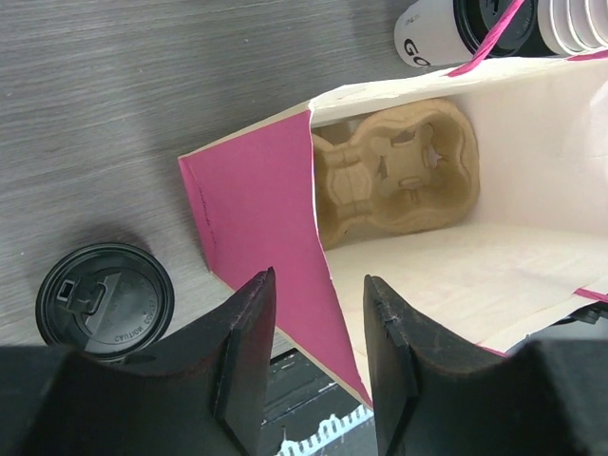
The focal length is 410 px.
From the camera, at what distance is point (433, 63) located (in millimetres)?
420

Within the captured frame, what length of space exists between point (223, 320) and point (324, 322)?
69 mm

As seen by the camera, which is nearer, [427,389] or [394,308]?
[427,389]

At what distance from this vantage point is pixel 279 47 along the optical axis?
0.39m

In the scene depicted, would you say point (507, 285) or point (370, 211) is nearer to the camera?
point (507, 285)

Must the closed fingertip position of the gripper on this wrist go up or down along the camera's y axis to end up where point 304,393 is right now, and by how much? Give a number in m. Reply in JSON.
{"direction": "down", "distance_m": 0.163}

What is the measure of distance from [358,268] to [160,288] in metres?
0.16

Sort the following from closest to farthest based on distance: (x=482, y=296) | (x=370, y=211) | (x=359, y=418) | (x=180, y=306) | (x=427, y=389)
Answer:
(x=427, y=389)
(x=482, y=296)
(x=370, y=211)
(x=180, y=306)
(x=359, y=418)

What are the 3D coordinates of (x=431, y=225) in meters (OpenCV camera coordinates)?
(0.112, -0.002, 0.353)

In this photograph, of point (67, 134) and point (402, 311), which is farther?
point (67, 134)

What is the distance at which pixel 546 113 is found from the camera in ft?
0.86

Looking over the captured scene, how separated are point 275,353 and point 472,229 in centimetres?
23.4

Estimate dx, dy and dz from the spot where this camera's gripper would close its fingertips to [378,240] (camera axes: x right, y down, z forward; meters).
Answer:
(0.060, -0.008, 0.207)

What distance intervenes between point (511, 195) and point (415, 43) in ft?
0.64

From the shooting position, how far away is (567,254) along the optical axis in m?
0.24

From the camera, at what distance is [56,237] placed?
0.33m

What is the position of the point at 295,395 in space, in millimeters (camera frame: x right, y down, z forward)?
(-8, 182, 445)

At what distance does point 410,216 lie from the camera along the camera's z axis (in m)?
0.35

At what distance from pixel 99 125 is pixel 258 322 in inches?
11.41

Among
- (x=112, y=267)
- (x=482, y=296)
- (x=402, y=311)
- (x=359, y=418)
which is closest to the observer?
(x=402, y=311)

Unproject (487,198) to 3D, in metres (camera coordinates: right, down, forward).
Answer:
(0.152, -0.025, 0.331)

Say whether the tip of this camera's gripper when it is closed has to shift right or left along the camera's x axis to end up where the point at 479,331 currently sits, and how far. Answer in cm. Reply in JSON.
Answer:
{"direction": "right", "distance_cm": 7.6}

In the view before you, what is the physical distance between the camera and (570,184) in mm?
262

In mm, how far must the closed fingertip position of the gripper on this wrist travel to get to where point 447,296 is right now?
108

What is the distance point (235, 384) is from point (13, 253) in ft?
1.04

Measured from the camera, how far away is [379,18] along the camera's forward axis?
1.402 ft

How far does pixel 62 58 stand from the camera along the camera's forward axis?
317 mm
